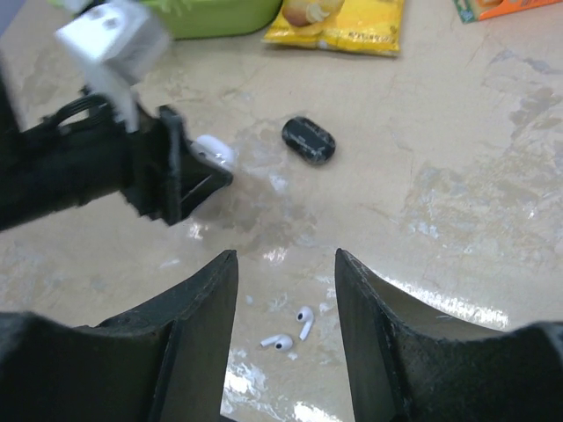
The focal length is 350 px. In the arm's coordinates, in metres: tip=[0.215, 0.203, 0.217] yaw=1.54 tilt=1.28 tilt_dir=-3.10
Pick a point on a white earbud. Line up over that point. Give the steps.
White earbud: pixel (305, 316)
Where the gripper would land: (332, 315)
Offset right in the image ≈ -0.024 m
Offset up in the image ≈ -0.002 m
Image right, in the arm's axes = (cos(yaw), sin(yaw)) = (cos(1.54), sin(1.54)) = (0.031, 1.000)
Image up, in the arm's axes = (-sin(yaw), cos(yaw)) = (-1.000, 0.031)
Move = offset right × image right + offset up × image up = -0.024 × (0.031, 1.000) + (-0.002) × (-1.000, 0.031) = (0.001, -0.024) m
Target = tip + move = (0.215, 0.203) + (0.001, -0.024) = (0.216, 0.179) m
Distance to move = √(0.001² + (-0.024)²) = 0.024 m
Lined up to begin with (within 0.02 m)? 0.024 ≥ 0.02, so no
